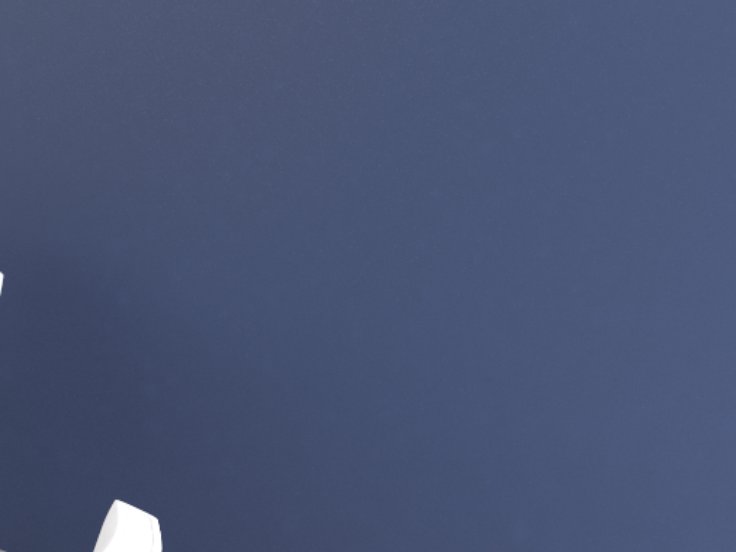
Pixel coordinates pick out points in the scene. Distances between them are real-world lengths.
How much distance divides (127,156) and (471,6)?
2.68 ft

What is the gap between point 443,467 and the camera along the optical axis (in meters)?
2.62

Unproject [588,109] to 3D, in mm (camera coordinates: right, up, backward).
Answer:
(405, 305, -2414)

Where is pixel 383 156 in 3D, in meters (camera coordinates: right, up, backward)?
(0.03, 0.24, -2.57)

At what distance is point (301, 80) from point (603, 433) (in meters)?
0.92

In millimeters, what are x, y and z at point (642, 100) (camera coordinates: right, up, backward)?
(495, 315, -2378)

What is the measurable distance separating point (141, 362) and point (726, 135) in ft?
4.33

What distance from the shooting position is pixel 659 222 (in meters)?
2.40

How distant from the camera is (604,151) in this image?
241cm

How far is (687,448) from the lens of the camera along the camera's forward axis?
2.44m

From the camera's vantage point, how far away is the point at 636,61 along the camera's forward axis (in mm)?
2372

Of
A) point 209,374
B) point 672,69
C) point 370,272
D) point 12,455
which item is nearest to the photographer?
point 672,69

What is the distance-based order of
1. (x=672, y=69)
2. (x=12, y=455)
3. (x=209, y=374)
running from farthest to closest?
(x=12, y=455) > (x=209, y=374) > (x=672, y=69)

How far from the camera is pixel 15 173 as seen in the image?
9.47 ft

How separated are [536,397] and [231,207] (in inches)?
29.4

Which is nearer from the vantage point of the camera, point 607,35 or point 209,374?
point 607,35

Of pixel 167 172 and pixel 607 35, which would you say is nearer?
pixel 607 35

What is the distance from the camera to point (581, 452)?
2.51 m

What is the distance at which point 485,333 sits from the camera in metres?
2.55

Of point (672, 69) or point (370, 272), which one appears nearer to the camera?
point (672, 69)

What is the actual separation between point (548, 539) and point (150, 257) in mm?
1032

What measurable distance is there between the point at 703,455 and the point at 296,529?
873mm

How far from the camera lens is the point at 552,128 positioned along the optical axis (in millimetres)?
2441
